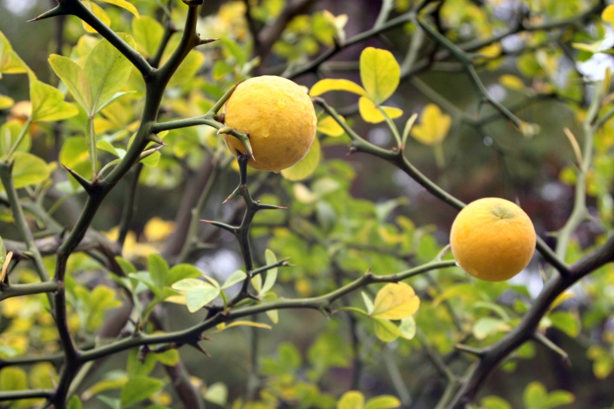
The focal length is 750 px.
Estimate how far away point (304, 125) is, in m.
0.306
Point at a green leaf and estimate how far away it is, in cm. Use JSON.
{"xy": [106, 72], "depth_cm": 33.6}
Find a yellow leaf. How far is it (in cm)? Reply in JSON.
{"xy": [242, 323], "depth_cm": 37.7}
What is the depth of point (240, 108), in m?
0.296
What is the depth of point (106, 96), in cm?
34.0
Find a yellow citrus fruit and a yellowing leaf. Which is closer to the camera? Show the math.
Yellow citrus fruit: pixel (271, 121), depth ≈ 29.7 cm
Yellowing leaf: pixel (379, 74), depth ≈ 38.7 cm
Compare the depths: 29.7 < 38.7
Answer: yellow citrus fruit
